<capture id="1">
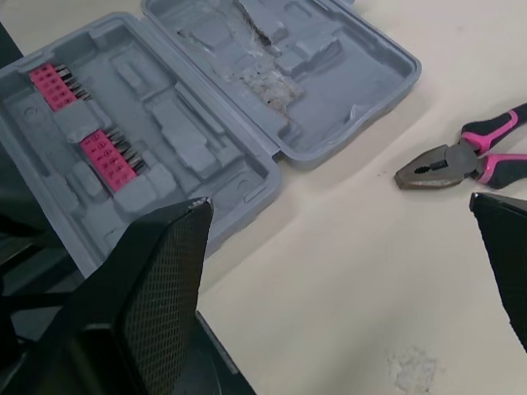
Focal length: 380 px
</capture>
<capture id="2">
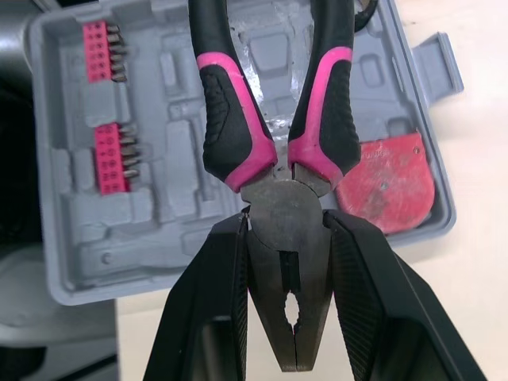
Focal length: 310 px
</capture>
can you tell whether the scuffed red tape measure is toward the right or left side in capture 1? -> left
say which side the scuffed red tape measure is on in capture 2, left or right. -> right
